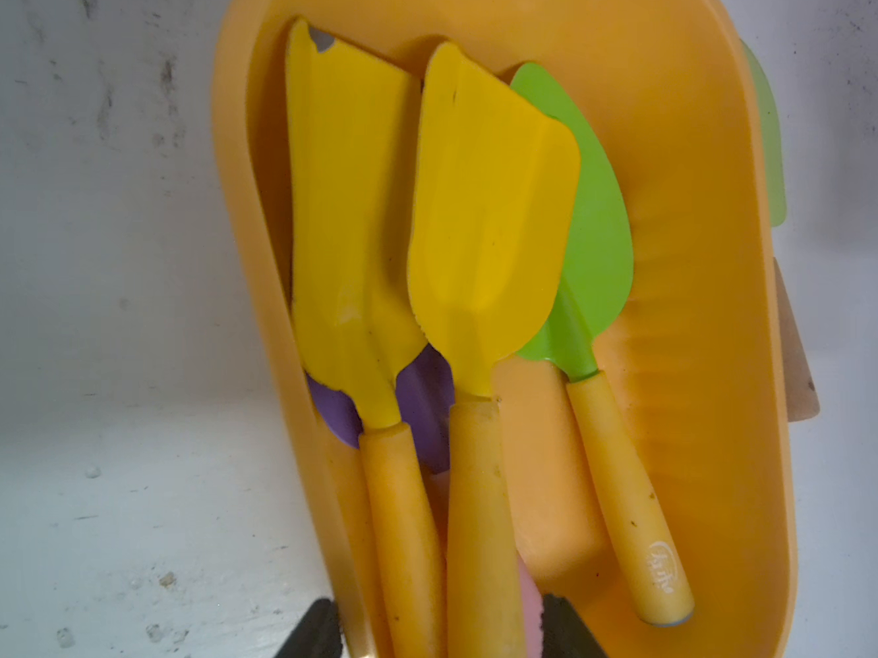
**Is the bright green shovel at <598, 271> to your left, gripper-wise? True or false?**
false

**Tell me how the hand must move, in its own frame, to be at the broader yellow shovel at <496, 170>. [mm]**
right 14 mm; up 78 mm; forward 88 mm

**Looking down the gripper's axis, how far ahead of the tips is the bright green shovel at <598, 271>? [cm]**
12.0 cm

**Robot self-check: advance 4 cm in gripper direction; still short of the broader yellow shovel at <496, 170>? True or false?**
true

